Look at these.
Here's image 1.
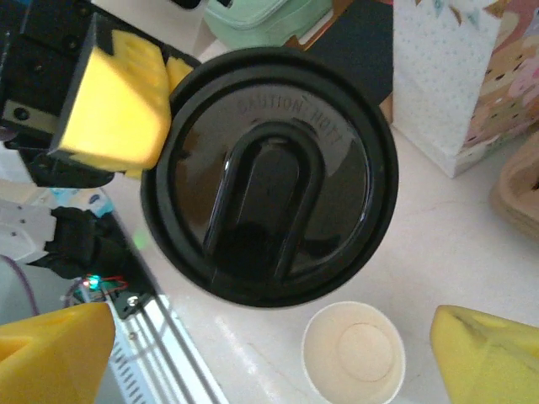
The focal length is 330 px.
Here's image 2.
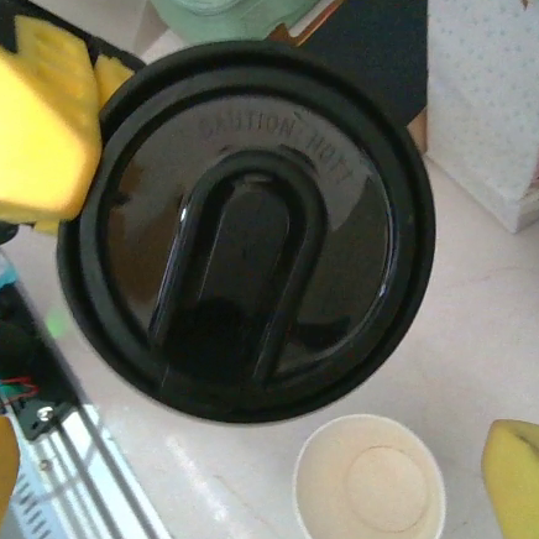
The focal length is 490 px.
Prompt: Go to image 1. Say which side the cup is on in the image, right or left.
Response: right

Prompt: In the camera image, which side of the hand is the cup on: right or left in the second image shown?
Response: right

